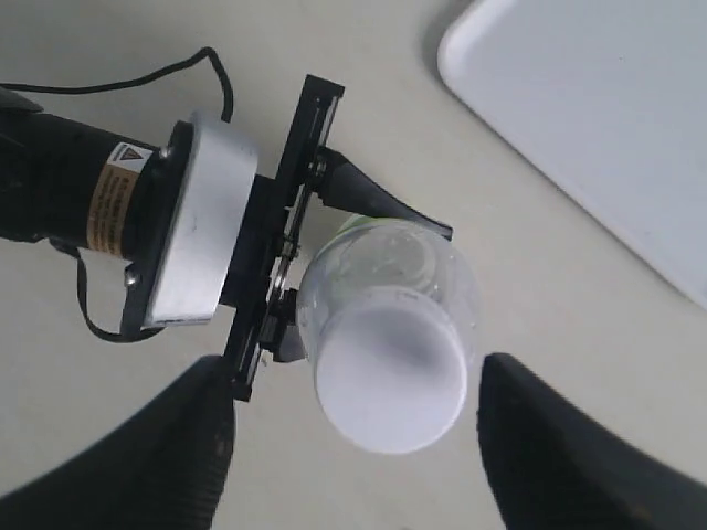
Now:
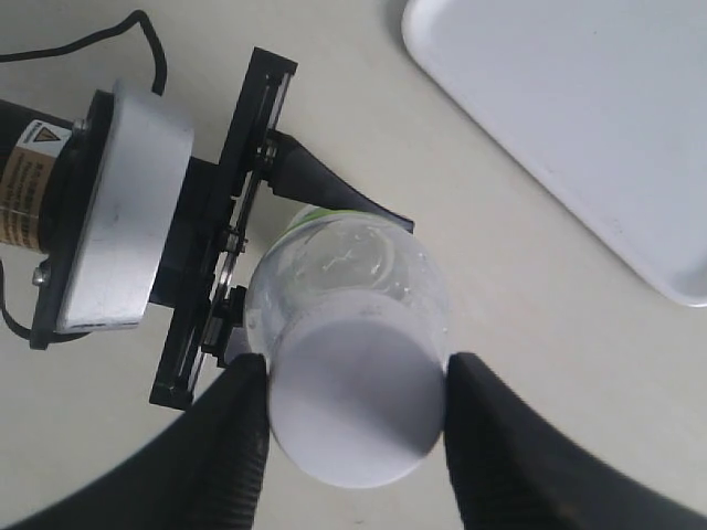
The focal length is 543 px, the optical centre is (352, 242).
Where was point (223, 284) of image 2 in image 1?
[278, 286]
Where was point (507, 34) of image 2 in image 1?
[536, 59]
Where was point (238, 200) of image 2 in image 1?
[291, 210]
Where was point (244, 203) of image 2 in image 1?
[297, 213]
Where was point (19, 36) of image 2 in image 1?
[95, 73]
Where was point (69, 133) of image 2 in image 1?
[149, 152]
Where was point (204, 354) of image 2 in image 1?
[262, 350]
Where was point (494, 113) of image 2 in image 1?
[525, 132]
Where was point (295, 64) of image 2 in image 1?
[342, 88]
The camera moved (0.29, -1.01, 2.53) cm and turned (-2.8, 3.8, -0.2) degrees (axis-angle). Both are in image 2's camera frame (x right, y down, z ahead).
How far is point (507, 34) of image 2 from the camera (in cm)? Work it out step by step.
In image 1: (536, 59)
Lens distortion: small
With the camera's turn undone = (536, 59) rotated by (2.8, -3.8, 0.2) degrees = (500, 34)
Shift in x = 500 - 507 = -7 px, too small to triangulate
Depth by eye ≈ 34.1 cm
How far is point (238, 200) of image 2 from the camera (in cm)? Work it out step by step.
In image 1: (291, 210)
Lens distortion: small
With the camera's turn undone = (291, 210) rotated by (2.8, -3.8, 0.2) degrees = (254, 183)
Shift in y = 183 - 200 = -17 px
Pixels from centre = 183 - 242 = -59 px
Depth = (focal length × move down - pixels from centre × move ahead) / shift = (543 × (-1.01) - (-59) × 2.53) / (-17) = (-548.43 - (-149.27)) / (-17) = -399.16 / (-17) = 23.5 cm
